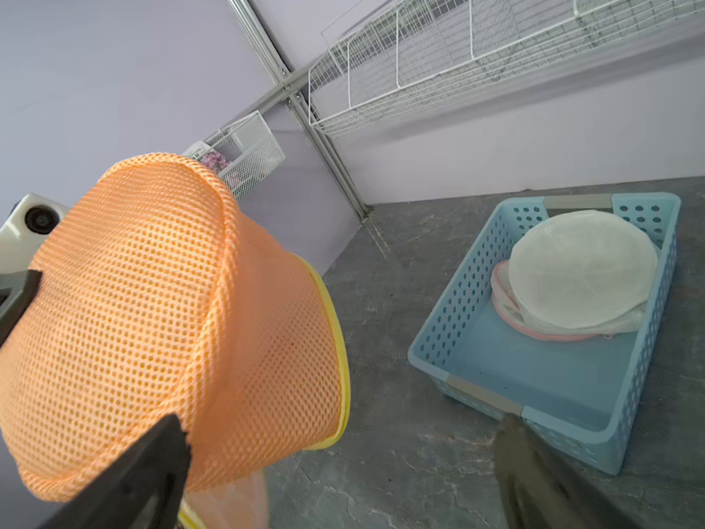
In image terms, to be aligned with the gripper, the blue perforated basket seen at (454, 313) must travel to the left.
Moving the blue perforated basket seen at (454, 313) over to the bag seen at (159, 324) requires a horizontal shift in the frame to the left.
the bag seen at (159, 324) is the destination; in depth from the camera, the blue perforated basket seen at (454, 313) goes closer
